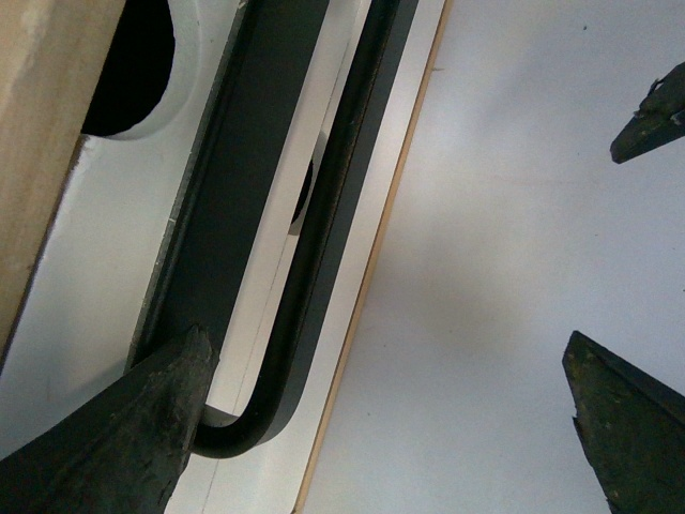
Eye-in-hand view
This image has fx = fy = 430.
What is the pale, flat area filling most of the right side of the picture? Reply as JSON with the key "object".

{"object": "plain white or light grey flat surface"}

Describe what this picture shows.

A close-up from a gripper camera shows dark, rough-edged fingers near a long black handle-like bar on a pale panel, with a wooden edge and a dark round hole at the upper left.

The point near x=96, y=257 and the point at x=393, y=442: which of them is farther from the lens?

point at x=393, y=442

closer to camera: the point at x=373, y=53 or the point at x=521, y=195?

point at x=373, y=53

